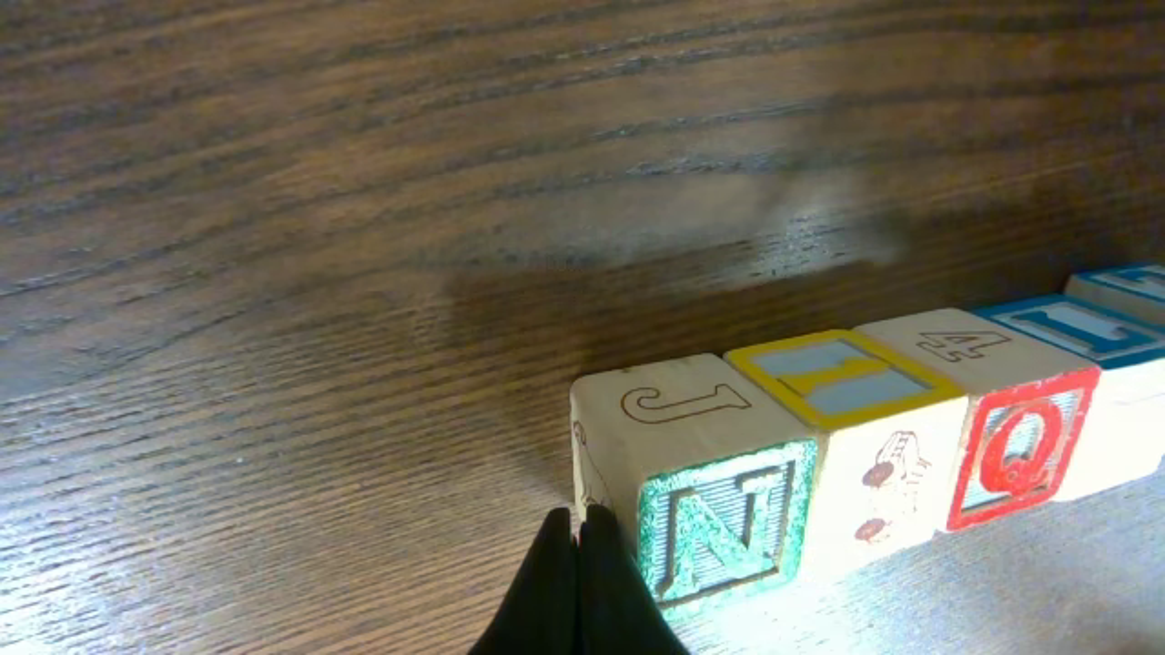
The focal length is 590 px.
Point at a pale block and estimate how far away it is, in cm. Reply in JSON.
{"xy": [883, 408], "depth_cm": 9.5}
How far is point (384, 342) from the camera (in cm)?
9.3
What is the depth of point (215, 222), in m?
0.079
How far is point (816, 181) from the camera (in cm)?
10.7
